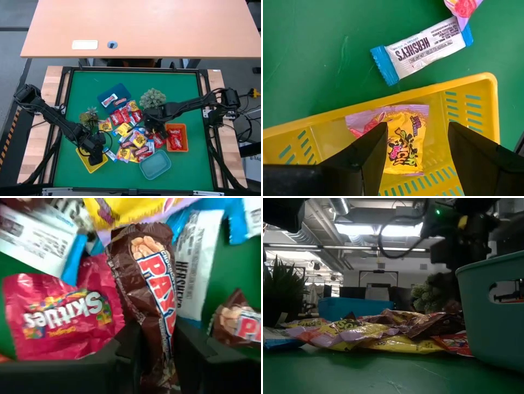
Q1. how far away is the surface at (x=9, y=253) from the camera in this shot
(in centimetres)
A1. 12.1 centimetres

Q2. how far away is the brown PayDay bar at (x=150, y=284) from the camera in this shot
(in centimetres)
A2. 7.8 centimetres

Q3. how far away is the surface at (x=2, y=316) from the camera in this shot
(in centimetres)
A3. 13.9 centimetres

